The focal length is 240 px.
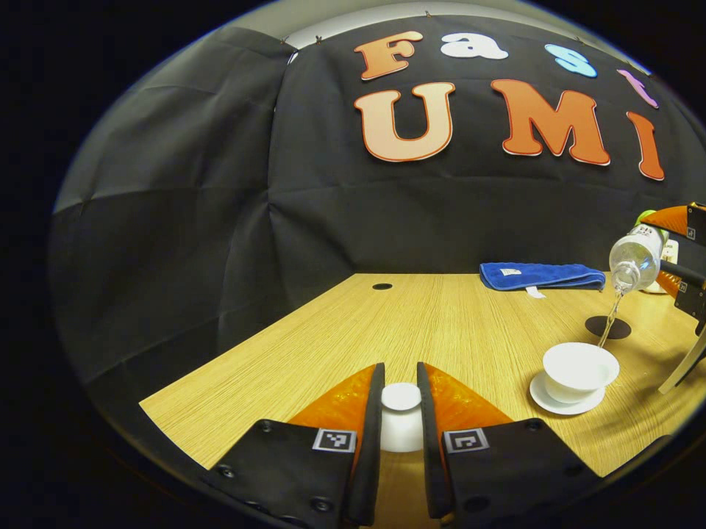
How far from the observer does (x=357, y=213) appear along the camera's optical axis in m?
0.709

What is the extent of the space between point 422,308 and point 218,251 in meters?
0.536

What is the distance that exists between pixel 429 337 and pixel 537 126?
71.2 cm

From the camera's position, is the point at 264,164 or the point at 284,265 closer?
the point at 264,164

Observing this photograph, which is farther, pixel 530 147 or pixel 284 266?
pixel 284 266

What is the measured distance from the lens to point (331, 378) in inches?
10.61

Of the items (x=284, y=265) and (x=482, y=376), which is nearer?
(x=482, y=376)

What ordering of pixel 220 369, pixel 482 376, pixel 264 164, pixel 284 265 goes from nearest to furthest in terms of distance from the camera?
pixel 482 376
pixel 220 369
pixel 264 164
pixel 284 265

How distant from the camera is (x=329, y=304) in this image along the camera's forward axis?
0.546 m

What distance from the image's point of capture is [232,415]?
18.8 cm

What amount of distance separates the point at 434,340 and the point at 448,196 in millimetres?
468

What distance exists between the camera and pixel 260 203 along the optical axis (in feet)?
2.244

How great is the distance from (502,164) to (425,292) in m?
0.465

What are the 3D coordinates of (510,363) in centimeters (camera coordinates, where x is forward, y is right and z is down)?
(23.5, 20.3, 15.3)

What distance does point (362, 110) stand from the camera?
60.5 cm

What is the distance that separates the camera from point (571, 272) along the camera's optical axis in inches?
16.61

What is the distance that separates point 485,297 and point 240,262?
65.9 cm

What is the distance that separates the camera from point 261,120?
0.603 meters

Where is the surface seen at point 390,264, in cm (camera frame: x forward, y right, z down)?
(73.6, 11.7, 0.1)

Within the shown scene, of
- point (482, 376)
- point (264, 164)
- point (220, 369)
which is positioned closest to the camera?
point (482, 376)

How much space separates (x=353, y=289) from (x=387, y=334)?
11.06 inches

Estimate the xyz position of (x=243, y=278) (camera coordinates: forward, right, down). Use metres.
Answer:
(0.637, -0.322, 0.042)

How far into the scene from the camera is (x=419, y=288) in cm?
59.7
